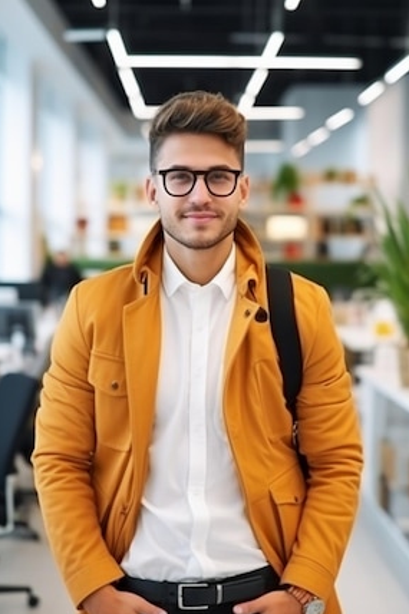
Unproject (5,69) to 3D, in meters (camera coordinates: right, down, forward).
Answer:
(-2.37, -2.82, 10.98)

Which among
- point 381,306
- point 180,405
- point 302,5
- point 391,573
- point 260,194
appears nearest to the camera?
point 180,405

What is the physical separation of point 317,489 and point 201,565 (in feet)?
0.81

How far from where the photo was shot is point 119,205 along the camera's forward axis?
15.9m

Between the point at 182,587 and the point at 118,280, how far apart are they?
53 centimetres

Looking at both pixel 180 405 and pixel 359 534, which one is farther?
pixel 359 534

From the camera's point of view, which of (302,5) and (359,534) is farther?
(302,5)

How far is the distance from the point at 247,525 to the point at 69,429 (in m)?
0.35

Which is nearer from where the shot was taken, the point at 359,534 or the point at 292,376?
the point at 292,376

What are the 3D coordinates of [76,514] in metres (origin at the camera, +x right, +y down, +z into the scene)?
(-0.22, 0.35, 1.59)

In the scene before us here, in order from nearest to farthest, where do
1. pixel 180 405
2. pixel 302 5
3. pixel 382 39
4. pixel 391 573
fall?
pixel 180 405
pixel 391 573
pixel 302 5
pixel 382 39

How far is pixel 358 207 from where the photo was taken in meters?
13.3

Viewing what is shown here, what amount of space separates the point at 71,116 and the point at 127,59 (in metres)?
7.95

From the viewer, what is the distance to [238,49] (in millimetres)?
14446

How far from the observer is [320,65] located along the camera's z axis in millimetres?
8366

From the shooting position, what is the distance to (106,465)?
1623 millimetres

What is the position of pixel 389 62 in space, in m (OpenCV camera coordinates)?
(3.05, -4.03, 15.23)

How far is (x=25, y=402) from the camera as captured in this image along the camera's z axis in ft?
12.2

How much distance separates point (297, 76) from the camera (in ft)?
53.8

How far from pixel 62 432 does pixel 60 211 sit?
14.5 metres

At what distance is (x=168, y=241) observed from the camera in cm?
163

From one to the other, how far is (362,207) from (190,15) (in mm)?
3605

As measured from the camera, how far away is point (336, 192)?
539 inches
